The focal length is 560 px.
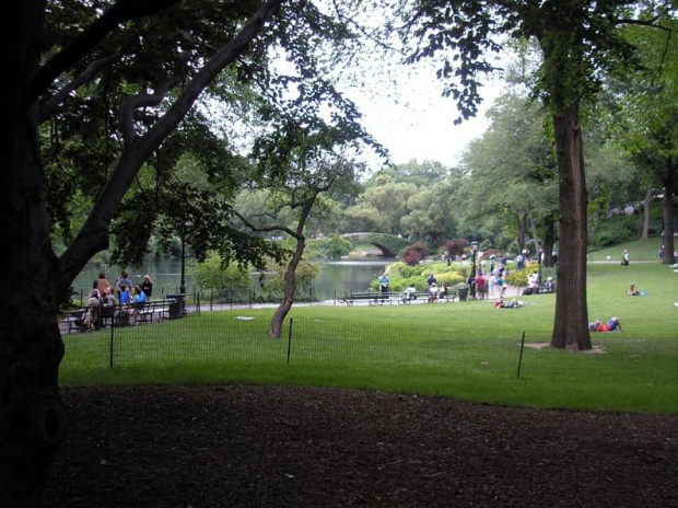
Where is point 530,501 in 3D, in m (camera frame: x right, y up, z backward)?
(1.52, -1.97, -4.45)

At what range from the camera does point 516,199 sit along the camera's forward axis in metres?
38.7

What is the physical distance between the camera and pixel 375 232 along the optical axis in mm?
75812

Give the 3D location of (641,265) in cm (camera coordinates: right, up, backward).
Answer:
(2237, -85, -4147)

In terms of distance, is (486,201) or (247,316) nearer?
(247,316)

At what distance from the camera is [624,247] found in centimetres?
5444

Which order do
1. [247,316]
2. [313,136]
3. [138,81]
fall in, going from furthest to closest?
[247,316]
[313,136]
[138,81]

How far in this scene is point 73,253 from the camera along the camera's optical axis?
3.91 m

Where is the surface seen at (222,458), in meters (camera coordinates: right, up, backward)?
(-1.04, -1.82, -5.00)

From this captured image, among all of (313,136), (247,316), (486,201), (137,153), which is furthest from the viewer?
(486,201)

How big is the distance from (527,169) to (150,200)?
36.9 metres

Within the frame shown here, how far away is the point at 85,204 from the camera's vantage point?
1388 cm

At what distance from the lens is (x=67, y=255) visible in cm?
386

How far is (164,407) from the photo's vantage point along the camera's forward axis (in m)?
6.51

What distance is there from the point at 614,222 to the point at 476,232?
19.9 meters

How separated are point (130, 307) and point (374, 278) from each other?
3685cm

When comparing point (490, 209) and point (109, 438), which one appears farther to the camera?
point (490, 209)

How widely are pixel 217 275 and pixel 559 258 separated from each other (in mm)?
19429

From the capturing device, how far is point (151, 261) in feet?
216

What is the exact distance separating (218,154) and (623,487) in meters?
7.72

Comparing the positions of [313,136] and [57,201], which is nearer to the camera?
[57,201]

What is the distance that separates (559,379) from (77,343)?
9.42m

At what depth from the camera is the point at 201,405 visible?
6691 mm
